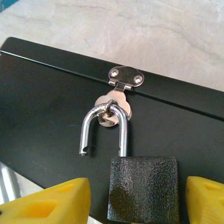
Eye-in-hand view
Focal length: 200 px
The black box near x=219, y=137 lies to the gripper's right.
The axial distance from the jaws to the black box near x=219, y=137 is 2 centimetres.
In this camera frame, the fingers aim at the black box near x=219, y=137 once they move up.
